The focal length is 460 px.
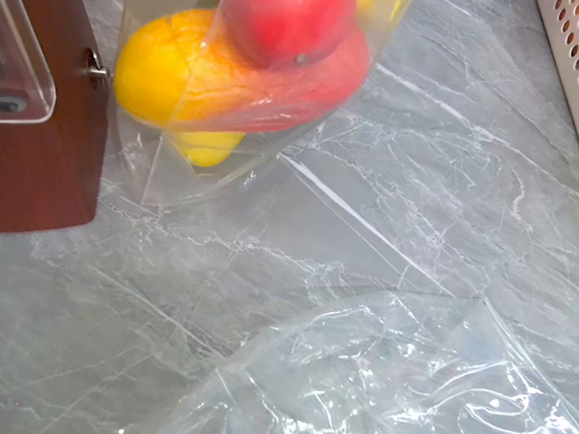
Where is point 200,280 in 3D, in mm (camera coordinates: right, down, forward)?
(-47, 32, 242)

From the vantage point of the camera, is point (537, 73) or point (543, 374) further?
point (537, 73)

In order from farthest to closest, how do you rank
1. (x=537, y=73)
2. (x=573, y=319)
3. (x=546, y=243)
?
(x=537, y=73)
(x=546, y=243)
(x=573, y=319)

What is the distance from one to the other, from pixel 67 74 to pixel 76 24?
0.105 ft

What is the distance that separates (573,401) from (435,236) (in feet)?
0.37

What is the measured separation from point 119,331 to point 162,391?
0.04m

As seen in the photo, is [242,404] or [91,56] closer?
[242,404]

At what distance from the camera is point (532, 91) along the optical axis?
38.0cm

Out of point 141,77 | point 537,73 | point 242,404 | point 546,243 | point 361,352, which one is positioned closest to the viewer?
point 141,77

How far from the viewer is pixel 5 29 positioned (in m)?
0.17

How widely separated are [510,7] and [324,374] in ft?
1.26

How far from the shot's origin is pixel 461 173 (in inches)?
12.46

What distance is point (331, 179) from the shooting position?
0.959ft

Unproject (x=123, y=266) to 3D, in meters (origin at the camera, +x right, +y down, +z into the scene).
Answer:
(-0.085, 0.025, 0.238)

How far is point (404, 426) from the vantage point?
221 millimetres

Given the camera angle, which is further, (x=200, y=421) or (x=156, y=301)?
(x=156, y=301)

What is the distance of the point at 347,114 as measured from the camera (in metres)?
0.32

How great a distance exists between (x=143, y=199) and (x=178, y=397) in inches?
4.13

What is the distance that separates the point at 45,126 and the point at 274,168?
5.16 inches

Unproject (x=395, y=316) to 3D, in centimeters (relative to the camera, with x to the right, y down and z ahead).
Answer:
(5.9, 5.3, 25.1)

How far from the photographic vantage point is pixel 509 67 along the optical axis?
390mm

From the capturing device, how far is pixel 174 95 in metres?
0.19

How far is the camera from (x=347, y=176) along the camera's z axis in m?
0.30
